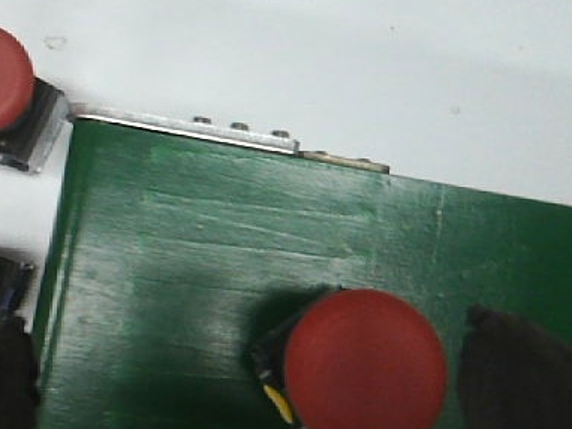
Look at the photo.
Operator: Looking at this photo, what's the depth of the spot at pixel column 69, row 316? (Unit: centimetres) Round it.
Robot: It's about 24 centimetres away.
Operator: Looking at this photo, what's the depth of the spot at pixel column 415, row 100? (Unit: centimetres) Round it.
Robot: It's about 33 centimetres away.
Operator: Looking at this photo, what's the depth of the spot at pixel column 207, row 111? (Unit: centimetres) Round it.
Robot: It's about 32 centimetres away.
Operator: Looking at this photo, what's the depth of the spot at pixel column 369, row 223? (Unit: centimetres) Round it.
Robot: It's about 25 centimetres away.
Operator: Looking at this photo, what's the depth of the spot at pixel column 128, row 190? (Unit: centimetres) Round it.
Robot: It's about 25 centimetres away.
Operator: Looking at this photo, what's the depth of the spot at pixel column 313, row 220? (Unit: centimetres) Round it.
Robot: It's about 25 centimetres away.
